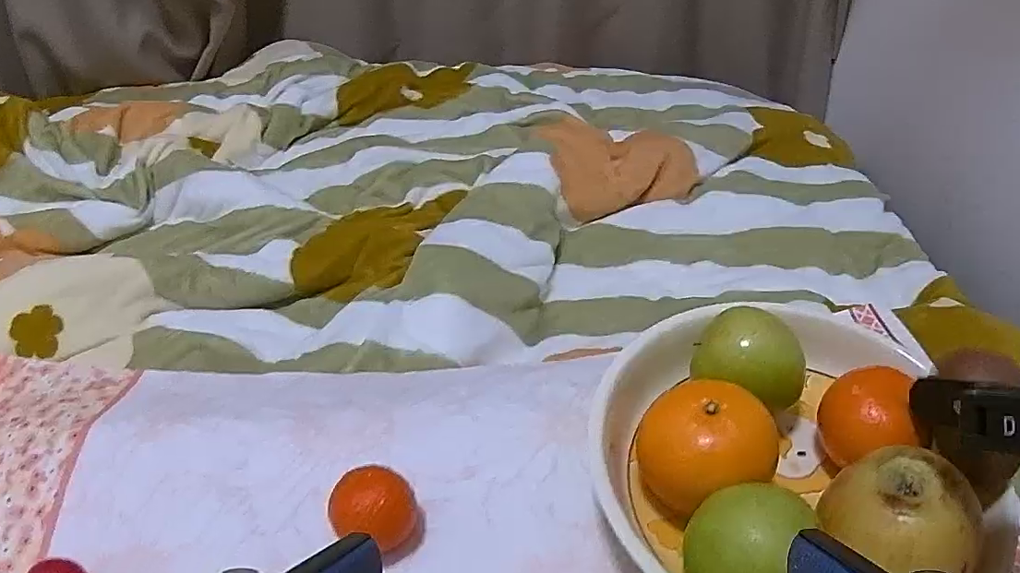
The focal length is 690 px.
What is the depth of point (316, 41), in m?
1.172
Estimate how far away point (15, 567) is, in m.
0.230
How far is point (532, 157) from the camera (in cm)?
79.7
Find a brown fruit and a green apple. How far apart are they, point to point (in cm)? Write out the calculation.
Brown fruit: pixel (987, 471), depth: about 25.9 cm
Green apple: pixel (746, 346), depth: about 30.5 cm
Difference in the image plane: about 11.4 cm
Depth difference = 30.5 - 25.9 = 4.6 cm
Distance = sqrt(difference in the image plane^2 + depth difference^2) = sqrt(11.4^2 + 4.6^2) = 12.3 cm
